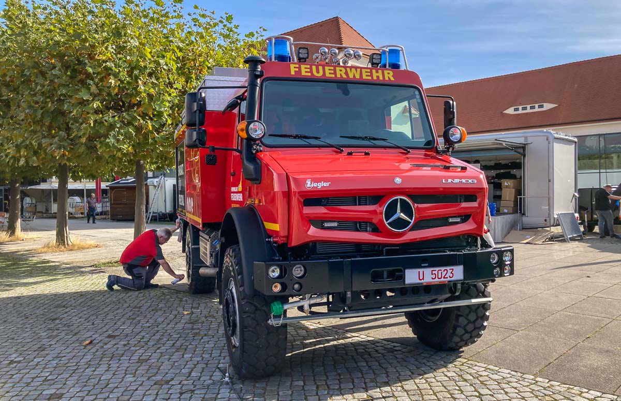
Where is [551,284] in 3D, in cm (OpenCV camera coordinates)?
(378, 132, 803)

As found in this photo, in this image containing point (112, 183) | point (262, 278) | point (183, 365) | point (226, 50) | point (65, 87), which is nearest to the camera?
point (262, 278)

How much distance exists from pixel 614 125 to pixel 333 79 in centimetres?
2982

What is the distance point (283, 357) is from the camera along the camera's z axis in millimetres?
4156

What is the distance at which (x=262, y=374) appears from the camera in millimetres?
4156

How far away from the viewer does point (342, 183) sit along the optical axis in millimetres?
3816

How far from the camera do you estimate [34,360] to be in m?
5.08

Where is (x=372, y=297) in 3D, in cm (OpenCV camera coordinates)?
(48, 76, 402)

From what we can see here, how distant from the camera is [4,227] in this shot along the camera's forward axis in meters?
24.2

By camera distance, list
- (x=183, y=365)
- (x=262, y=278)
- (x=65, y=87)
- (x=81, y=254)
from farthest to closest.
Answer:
(x=81, y=254) → (x=65, y=87) → (x=183, y=365) → (x=262, y=278)

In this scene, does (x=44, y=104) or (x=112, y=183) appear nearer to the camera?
(x=44, y=104)

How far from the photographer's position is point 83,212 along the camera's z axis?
127 ft

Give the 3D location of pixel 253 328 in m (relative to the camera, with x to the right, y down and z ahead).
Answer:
(-0.45, 1.01, 4.03)

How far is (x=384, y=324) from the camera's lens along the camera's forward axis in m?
6.12

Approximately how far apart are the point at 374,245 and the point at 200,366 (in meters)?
2.05

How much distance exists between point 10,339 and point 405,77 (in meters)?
5.31

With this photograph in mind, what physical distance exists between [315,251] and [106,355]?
2697 millimetres

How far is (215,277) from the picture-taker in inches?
259

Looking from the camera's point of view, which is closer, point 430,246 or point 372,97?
point 430,246

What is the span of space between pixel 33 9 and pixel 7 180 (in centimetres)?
860

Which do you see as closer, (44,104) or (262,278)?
(262,278)

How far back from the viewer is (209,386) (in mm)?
4223

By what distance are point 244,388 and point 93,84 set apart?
7844mm
